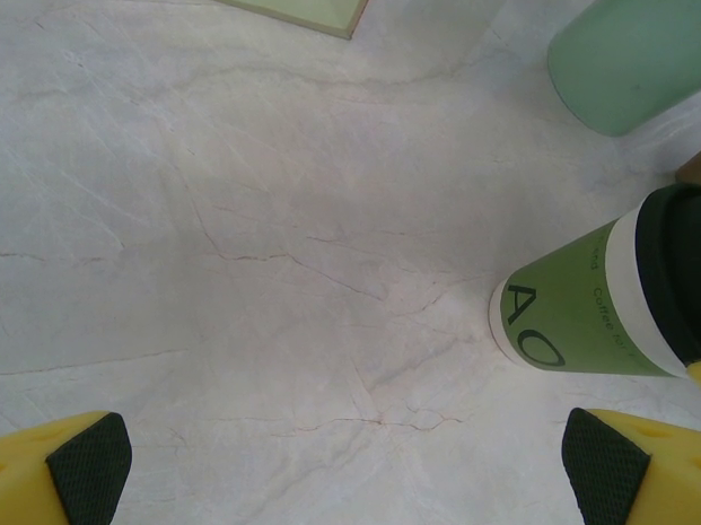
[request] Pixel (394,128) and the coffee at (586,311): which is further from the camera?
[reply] Pixel (394,128)
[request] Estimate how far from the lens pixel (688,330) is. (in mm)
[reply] 166 millimeters
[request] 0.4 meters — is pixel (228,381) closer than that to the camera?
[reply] Yes
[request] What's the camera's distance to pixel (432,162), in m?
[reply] 0.297 meters
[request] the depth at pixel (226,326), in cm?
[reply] 22.1 centimeters
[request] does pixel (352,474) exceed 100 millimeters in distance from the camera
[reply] Yes
